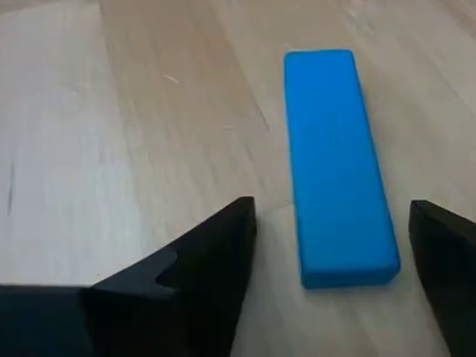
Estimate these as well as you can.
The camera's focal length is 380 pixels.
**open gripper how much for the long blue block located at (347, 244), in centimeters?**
2.3cm

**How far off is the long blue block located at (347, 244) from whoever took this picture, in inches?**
3.5in

